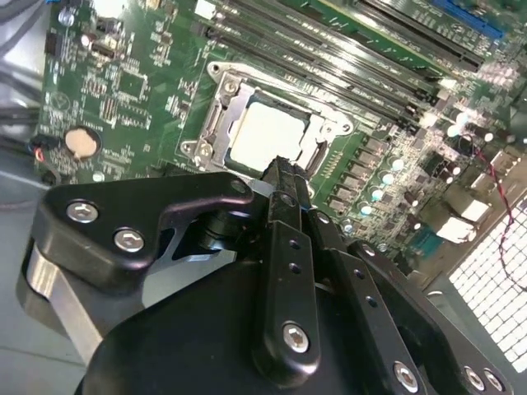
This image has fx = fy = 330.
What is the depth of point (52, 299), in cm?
7.2
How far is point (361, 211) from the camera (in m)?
0.246
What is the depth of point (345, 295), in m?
0.085
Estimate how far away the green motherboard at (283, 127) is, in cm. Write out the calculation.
Physical span ~ 31.9 cm
Edge pixels: (38, 127), (507, 127)
Span in pixels = 507 - 38 = 469 px
Depth = focal length * physical span / span in pixels = 330 * 31.9 / 469 = 22.4 cm
